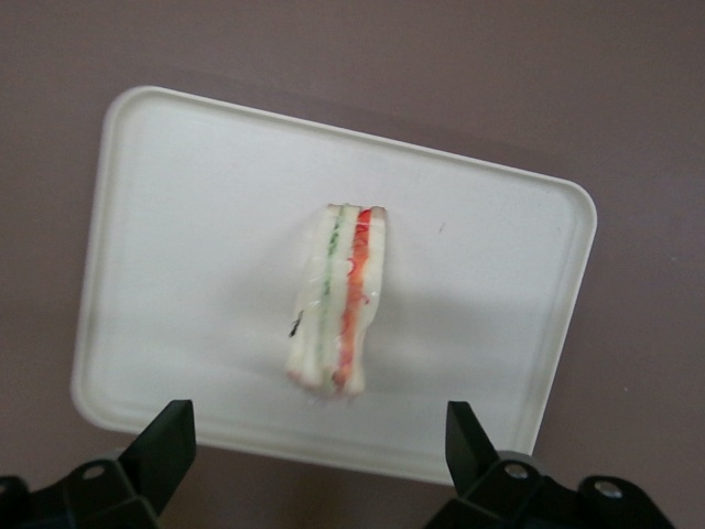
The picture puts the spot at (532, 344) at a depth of 35 cm.
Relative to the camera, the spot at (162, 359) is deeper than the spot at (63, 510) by 25 cm.
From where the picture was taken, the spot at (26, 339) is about 33 cm away.
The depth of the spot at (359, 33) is 31 cm.
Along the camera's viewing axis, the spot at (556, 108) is 33 cm out.
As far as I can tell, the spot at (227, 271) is 33 cm from the camera.
